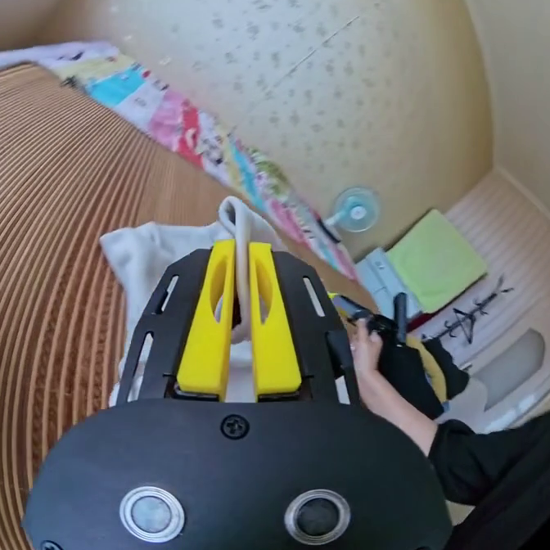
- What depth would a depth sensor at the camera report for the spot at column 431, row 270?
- 235.2 centimetres
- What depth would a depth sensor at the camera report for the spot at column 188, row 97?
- 104.3 centimetres
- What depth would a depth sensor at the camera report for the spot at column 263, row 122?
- 129.6 centimetres
